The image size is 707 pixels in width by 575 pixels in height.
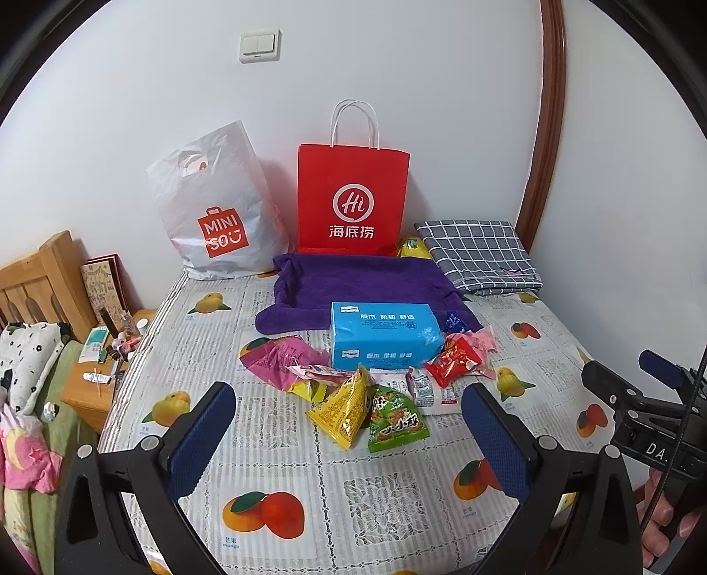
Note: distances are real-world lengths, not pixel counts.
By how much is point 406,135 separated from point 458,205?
0.25 metres

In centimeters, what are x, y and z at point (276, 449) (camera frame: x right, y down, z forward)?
(-8.1, 15.8, 26.8)

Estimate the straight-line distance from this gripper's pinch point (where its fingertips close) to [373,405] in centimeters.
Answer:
17.8

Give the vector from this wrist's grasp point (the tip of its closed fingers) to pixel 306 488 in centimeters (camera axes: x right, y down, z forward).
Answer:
(-4.3, 15.3, 10.4)

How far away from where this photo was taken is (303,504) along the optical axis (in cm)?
21.9

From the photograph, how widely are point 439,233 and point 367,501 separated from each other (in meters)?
0.61

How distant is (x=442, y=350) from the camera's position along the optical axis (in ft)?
1.24

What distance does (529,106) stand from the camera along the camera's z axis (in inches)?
19.60

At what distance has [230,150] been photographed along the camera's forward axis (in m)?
0.38

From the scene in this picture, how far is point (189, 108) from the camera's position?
0.42m

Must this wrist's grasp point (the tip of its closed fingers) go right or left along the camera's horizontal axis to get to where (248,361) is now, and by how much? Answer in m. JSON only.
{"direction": "left", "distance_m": 0.117}

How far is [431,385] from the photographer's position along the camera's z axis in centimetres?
33.7

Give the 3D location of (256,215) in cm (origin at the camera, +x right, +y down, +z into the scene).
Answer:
(-17.8, -17.6, 48.0)

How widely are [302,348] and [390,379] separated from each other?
123 mm

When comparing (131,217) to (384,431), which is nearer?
(384,431)

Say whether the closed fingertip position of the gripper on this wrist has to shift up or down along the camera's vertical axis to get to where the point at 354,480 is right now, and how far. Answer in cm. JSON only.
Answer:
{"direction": "down", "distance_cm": 14.8}

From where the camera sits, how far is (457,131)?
21.78 inches

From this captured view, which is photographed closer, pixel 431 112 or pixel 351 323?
pixel 351 323

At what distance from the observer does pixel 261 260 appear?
548mm

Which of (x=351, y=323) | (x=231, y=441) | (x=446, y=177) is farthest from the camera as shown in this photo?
(x=446, y=177)

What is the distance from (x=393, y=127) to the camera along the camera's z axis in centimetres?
53.7

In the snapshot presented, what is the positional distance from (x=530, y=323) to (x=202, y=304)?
0.68 m

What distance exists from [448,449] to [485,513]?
9.7 cm

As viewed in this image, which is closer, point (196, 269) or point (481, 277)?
point (196, 269)

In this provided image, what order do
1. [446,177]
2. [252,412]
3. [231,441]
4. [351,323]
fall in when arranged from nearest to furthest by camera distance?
[231,441] → [252,412] → [351,323] → [446,177]

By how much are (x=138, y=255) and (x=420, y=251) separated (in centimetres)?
78.6

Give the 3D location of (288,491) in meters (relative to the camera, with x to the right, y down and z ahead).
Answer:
(-0.062, 0.189, 0.230)
